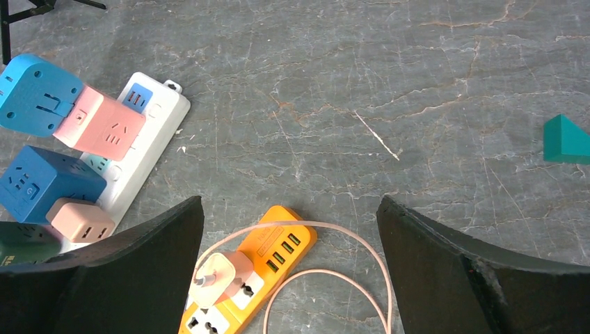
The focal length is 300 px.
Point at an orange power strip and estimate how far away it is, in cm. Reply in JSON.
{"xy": [275, 247], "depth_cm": 27.3}
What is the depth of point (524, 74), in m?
0.282
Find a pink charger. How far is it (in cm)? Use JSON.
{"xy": [99, 129], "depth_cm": 29.5}
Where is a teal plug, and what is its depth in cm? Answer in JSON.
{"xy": [566, 139], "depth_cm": 24.1}
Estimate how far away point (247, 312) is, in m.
0.269
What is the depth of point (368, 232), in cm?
28.7
